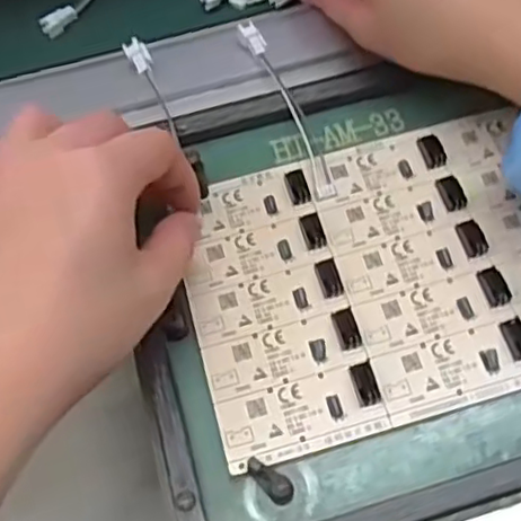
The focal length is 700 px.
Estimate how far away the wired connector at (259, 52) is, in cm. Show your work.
Endpoints: (244, 21), (328, 197)
True size ≈ 9.2 cm
Size in the image = √((328 - 244)² + (197 - 21)²) = 195 px
Depth = focal length · true size / size in the image = 700 · 9.2 / 195 = 33.0 cm
